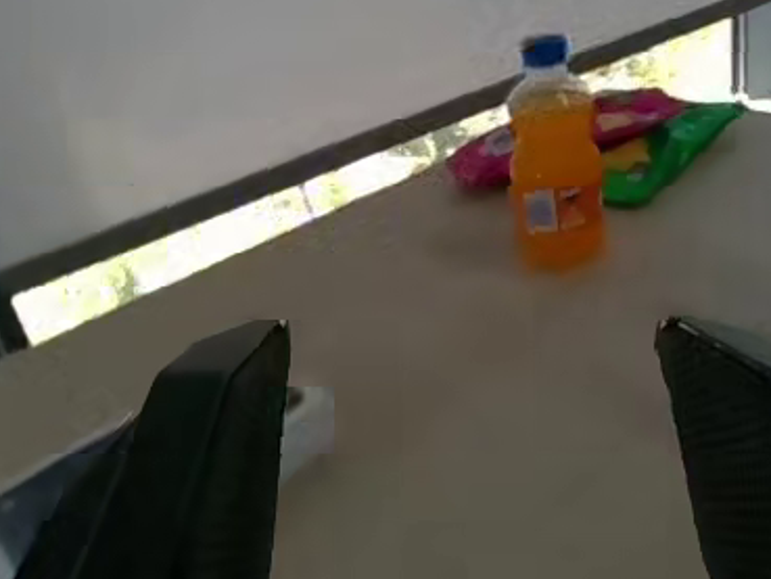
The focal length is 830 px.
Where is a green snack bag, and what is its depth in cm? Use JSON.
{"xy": [644, 166], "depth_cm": 69.2}
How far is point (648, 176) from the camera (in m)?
0.68
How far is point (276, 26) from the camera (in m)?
0.85
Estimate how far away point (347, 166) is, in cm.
97.0
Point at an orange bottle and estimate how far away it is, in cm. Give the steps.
Location: (556, 159)
Endpoints: (553, 36), (558, 268)
Size in the image = √((558 - 553)² + (268 - 36)²) = 232 px
Real size ≈ 16.1 cm
Depth = focal length × real size / size in the image = 830 × 16.1 / 232 = 57.6 cm
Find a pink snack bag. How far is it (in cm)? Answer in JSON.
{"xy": [625, 113], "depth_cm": 75.9}
